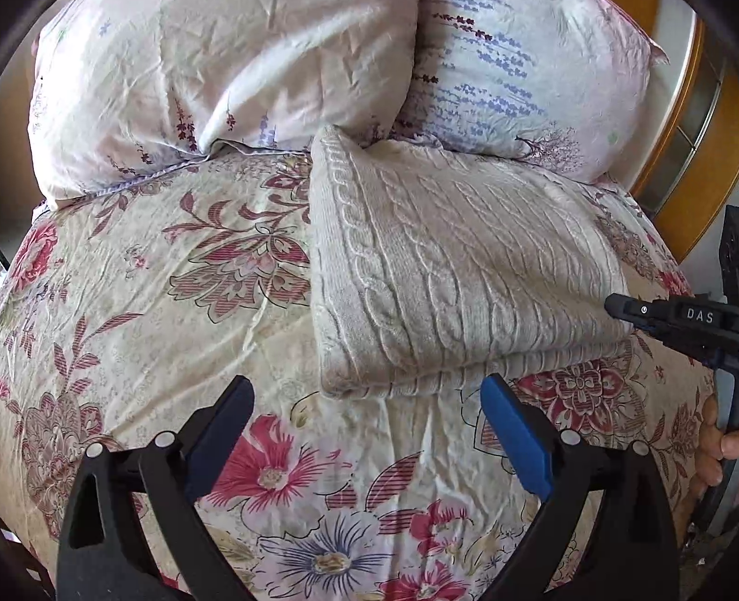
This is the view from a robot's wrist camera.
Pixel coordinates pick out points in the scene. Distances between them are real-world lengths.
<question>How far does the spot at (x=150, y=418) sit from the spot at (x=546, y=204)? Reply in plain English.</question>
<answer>The spot at (x=546, y=204) and the spot at (x=150, y=418) are 317mm apart.</answer>
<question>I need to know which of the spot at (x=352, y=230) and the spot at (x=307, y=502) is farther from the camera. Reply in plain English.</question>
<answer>Between the spot at (x=307, y=502) and the spot at (x=352, y=230), the one that lies farther from the camera is the spot at (x=352, y=230).</answer>
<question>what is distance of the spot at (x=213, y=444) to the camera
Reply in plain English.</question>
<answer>The spot at (x=213, y=444) sits 72mm from the camera.</answer>
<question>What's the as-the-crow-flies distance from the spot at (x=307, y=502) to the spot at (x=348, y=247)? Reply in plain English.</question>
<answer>The real-world distance between the spot at (x=307, y=502) and the spot at (x=348, y=247) is approximately 125mm.</answer>
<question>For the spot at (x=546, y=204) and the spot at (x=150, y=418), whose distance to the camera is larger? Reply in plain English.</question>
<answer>Measured from the camera, the farther of the spot at (x=546, y=204) and the spot at (x=150, y=418) is the spot at (x=546, y=204).</answer>
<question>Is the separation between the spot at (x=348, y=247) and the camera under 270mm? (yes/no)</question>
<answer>yes</answer>
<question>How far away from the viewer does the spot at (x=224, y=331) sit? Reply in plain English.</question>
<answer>As far as I can tell, the spot at (x=224, y=331) is 155mm from the camera.</answer>
